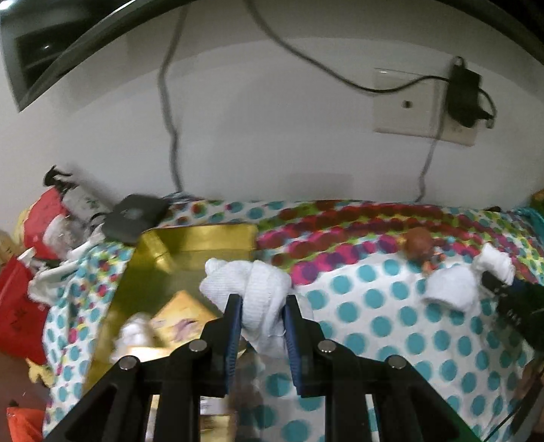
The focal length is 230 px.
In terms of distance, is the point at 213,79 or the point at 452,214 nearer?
the point at 213,79

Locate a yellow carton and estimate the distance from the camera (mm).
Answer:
(180, 316), 196 mm

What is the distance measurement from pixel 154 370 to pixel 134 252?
226 millimetres

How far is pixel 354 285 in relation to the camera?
0.793 ft

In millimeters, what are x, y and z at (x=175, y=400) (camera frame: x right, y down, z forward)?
(-25, 46, 43)

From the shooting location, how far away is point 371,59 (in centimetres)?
20.4

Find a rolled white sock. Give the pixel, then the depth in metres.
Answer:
(250, 292), 0.110 metres

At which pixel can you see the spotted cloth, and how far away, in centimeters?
(379, 318), 20.8 centimeters

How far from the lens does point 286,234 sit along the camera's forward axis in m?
0.309

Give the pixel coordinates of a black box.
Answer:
(135,218)

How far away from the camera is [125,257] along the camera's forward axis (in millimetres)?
303

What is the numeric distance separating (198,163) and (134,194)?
0.169 meters

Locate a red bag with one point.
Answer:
(11,311)

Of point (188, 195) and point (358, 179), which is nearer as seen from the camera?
point (358, 179)

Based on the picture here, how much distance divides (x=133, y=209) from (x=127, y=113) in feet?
0.545

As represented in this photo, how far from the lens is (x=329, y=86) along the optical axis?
0.787 feet

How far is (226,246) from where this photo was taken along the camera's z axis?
0.284 meters

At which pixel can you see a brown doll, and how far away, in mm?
[419,244], 229 mm

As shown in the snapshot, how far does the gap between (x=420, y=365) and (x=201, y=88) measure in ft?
1.321

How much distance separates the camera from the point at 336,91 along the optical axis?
242 mm

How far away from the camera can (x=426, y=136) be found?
9.83 inches

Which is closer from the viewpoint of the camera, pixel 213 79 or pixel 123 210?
pixel 213 79

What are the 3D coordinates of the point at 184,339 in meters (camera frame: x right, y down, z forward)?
(-0.078, 0.105, 0.178)
